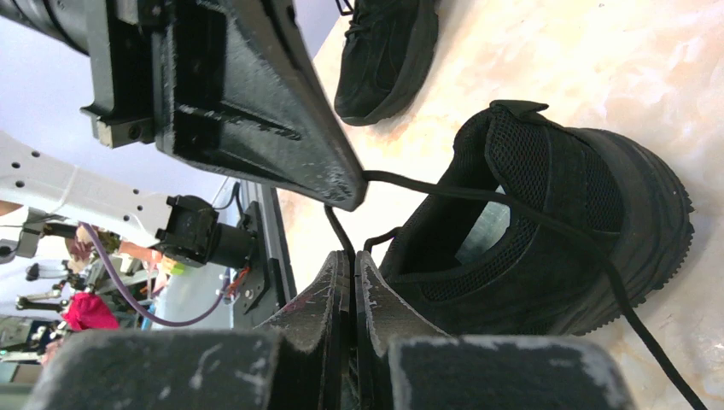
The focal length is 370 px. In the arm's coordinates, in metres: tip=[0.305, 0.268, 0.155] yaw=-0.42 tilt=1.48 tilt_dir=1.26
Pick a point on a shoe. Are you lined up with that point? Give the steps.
Shoe: at (390, 34)
Spot straight below the gripper: (418, 282)
Error right in the image ≈ -0.041 m
Error up in the image ≈ 0.282 m
Image right, in the arm's axes = (cos(yaw), sin(yaw)) = (cos(-0.42), sin(-0.42)) = (0.913, -0.408)
Image up, in the arm's axes = (-sin(yaw), cos(yaw)) = (0.408, 0.913)
Move = error right × image right + error up × image up = -0.041 × (0.913, -0.408) + 0.282 × (0.408, 0.913) = (0.078, 0.274) m
Goal = tip + move = (0.305, 0.268) + (0.078, 0.274) = (0.383, 0.542) m
Distance to move = √(0.078² + 0.274²) = 0.285 m
Lined up (within 0.02 m)? 0.285 ≥ 0.02, so no
